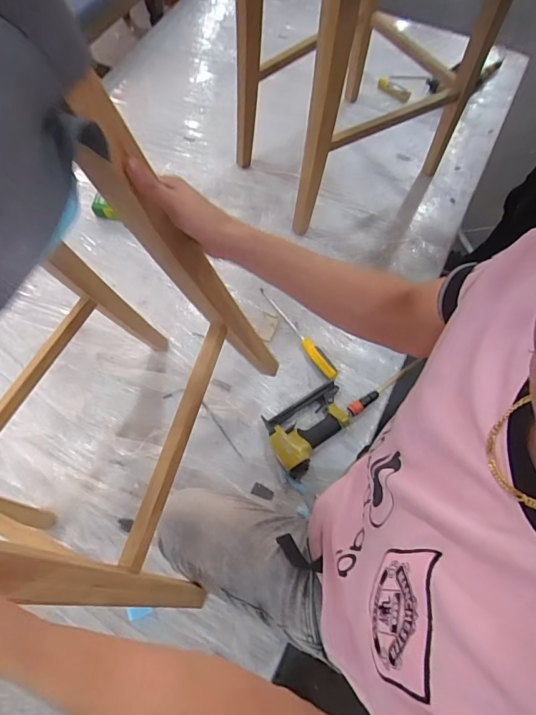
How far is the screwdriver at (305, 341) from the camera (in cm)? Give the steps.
Edges: (260, 288), (335, 380)
Actual size across the view ≈ 27.9 cm
Apparent size = √((335 − 260)² + (380 − 288)²) = 119 px
Focal length ≈ 430 px
Distance from the camera = focal length × actual size ÷ apparent size = 430 × 27.9 ÷ 119 = 100.8 cm
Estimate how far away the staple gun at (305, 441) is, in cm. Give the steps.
Edges: (376, 390), (291, 477)
Actual size across the view ≈ 26.1 cm
Apparent size = √((376 − 291)² + (477 − 390)²) = 122 px
Distance from the camera = focal length × actual size ÷ apparent size = 430 × 26.1 ÷ 122 = 92.0 cm
